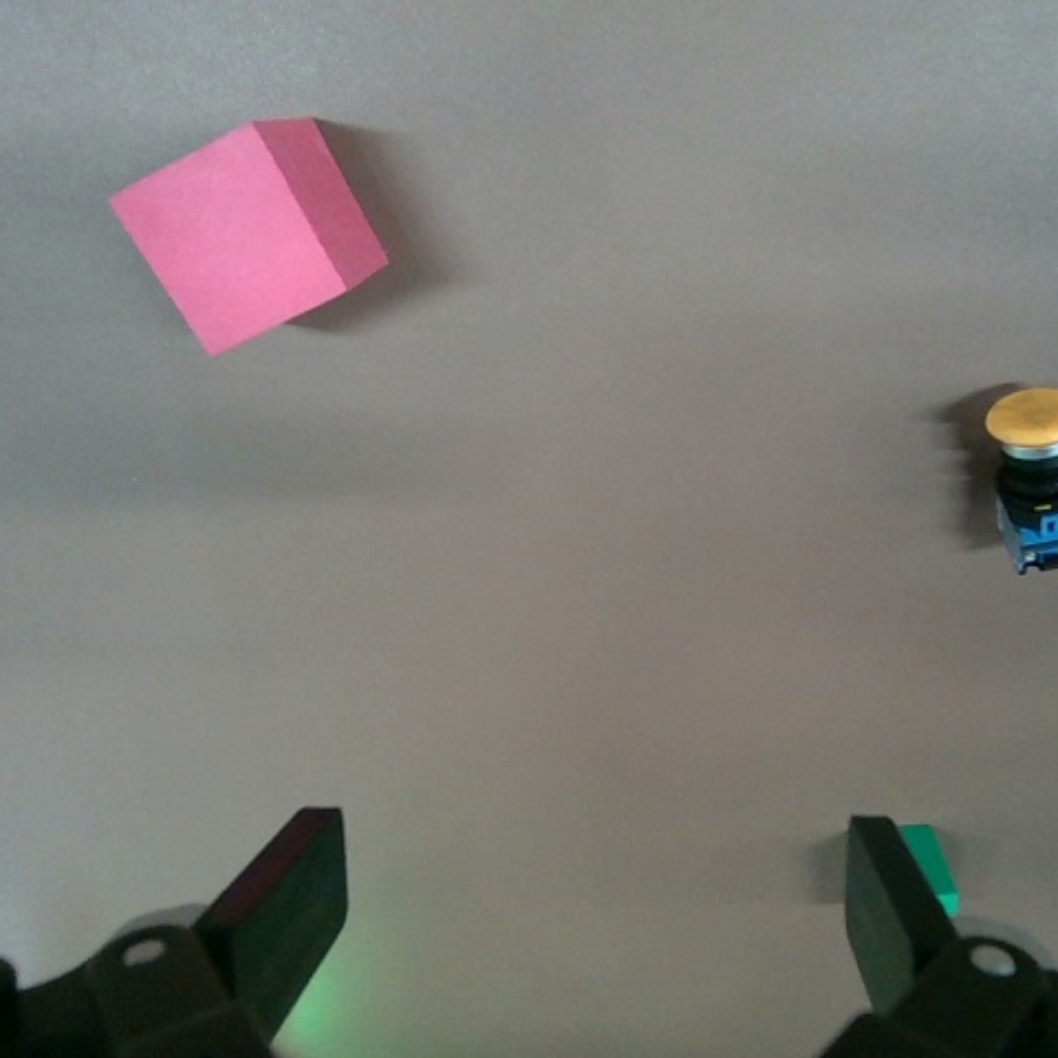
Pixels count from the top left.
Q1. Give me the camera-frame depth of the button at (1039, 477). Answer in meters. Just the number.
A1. 0.357

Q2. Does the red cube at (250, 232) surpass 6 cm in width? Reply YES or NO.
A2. YES

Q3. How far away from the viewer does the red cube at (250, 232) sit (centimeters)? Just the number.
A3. 28.7

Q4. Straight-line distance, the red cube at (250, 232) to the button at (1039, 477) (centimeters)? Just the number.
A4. 31.6

